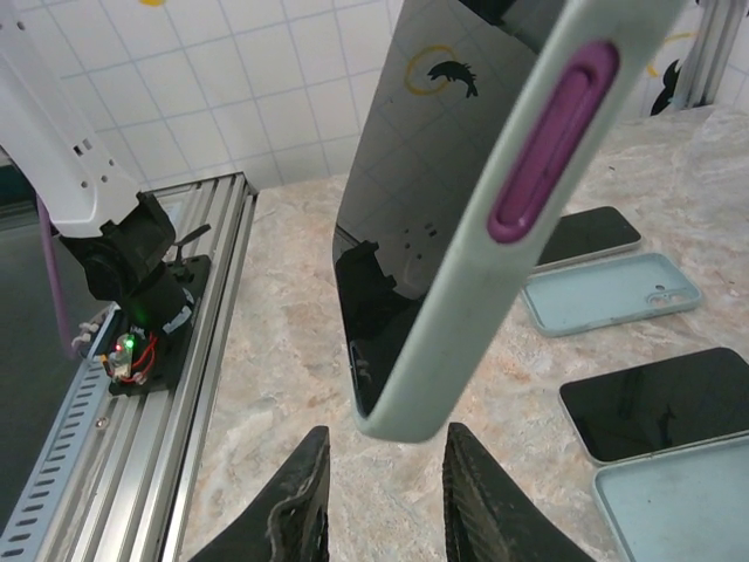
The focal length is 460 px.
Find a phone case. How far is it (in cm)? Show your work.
Pixel: (633, 287)
Endpoints: (529, 310), (684, 277)
Span in the image = √((684 - 529)² + (310 - 277)²) = 158 px
True span ≈ 15.1 cm
Distance = focal length × true span / span in the image = 460 × 15.1 / 158 = 44.0 cm
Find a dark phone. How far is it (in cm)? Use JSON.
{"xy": [597, 233], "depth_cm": 48.9}
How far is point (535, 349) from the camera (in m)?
0.409
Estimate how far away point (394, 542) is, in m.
0.314
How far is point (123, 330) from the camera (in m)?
0.513
